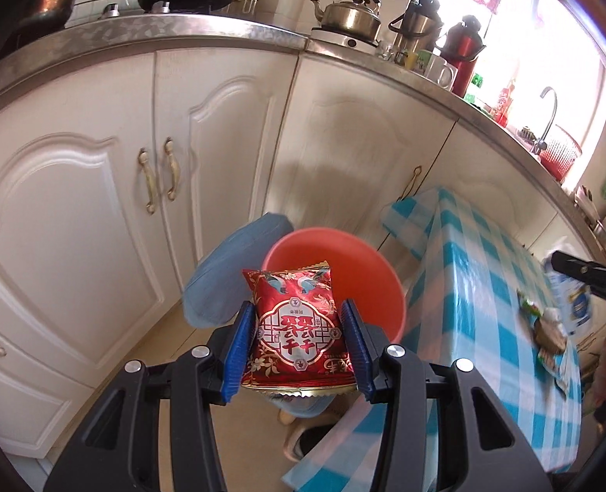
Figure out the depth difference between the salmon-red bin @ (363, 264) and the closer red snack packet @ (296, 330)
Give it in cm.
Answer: approx. 28.1 centimetres
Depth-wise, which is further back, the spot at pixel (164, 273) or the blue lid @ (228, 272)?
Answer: the spot at pixel (164, 273)
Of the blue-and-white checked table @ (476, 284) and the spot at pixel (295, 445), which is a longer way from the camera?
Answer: the spot at pixel (295, 445)
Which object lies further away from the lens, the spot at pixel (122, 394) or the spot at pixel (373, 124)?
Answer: the spot at pixel (373, 124)
